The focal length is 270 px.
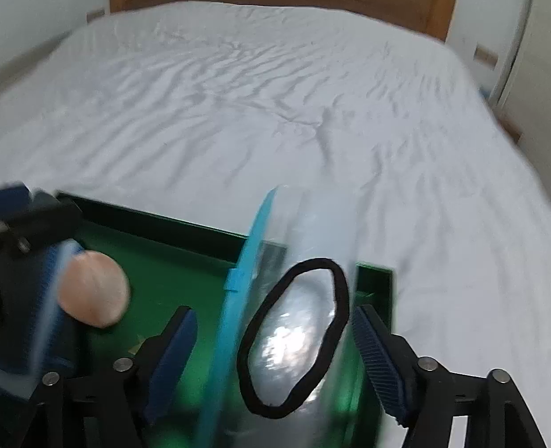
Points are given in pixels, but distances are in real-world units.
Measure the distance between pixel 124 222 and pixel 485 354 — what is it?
282 millimetres

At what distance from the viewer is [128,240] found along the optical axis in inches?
7.27

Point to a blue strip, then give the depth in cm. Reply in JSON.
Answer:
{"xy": [229, 319], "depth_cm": 12.8}

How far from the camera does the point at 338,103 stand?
1.203 ft

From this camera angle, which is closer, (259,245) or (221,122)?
(259,245)

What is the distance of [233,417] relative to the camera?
10.0 cm

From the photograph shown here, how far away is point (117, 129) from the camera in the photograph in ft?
0.936

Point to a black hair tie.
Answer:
(341, 290)

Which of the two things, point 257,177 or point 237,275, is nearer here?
point 237,275

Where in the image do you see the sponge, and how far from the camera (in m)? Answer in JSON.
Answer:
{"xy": [95, 288], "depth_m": 0.144}

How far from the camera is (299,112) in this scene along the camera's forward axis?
332 mm

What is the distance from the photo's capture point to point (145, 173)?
23.3cm

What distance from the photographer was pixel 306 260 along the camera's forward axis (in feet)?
0.435

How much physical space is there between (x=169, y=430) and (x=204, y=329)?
0.215ft

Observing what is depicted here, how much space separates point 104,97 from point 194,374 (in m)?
0.436

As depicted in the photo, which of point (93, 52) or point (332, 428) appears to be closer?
point (332, 428)

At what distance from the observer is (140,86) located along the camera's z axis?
0.383 meters

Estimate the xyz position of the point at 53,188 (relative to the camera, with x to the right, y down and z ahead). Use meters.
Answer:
(-0.222, -0.038, 0.208)

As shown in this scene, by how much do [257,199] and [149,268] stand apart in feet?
0.322

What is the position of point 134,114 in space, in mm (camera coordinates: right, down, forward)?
(-186, -147, 312)
